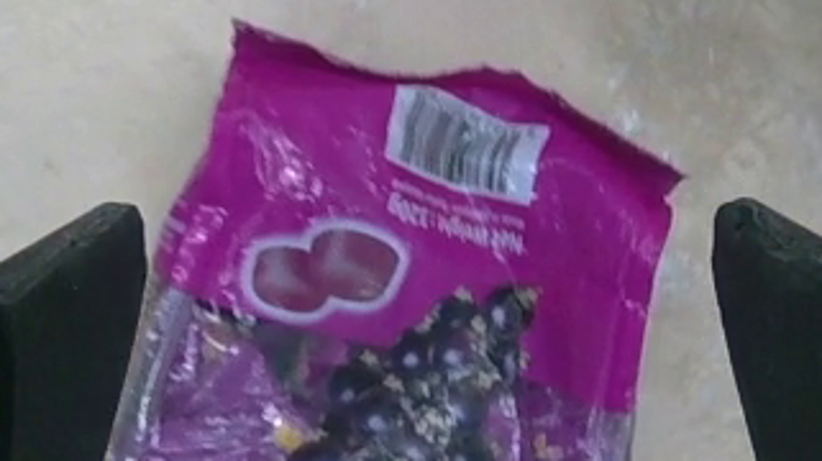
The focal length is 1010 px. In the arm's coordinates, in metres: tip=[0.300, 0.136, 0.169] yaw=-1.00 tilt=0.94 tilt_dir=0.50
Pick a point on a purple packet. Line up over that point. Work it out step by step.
Purple packet: pixel (380, 431)
Spot straight below the gripper: (394, 196)
Error right in the picture: about -0.004 m
Error up in the picture: about -0.058 m
Picture right, in the arm's axes = (cos(yaw), sin(yaw)) = (cos(-1.00), sin(-1.00)) = (0.540, -0.841)
Picture up, in the arm's axes = (-sin(yaw), cos(yaw)) = (0.841, 0.540)
Move = error right * picture right + error up * picture up = -0.004 * (0.540, -0.841) + (-0.058) * (0.841, 0.540) = (-0.051, -0.028) m
New position = tip + move = (0.300, 0.136) + (-0.051, -0.028) = (0.249, 0.108) m
Distance to move = sqrt((-0.051)^2 + (-0.028)^2) = 0.058 m
Lined up to begin with (within 0.02 m)? 0.058 >= 0.02, so no
